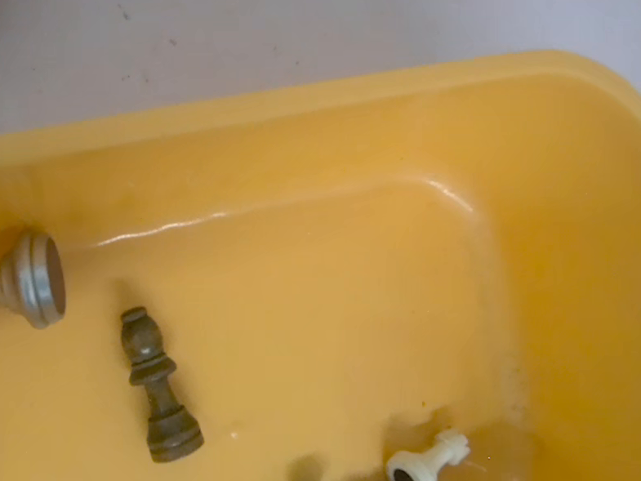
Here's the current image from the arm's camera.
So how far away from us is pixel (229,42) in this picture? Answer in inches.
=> 7.3 in or so.
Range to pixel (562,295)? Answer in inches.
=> It's about 8.1 in away.
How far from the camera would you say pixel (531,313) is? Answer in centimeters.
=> Depth: 21.6 cm.
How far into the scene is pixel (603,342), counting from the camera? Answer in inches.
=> It's about 7.8 in away.
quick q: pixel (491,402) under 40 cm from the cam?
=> yes
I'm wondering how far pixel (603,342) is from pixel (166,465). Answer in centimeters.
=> Looks like 14.4 cm.
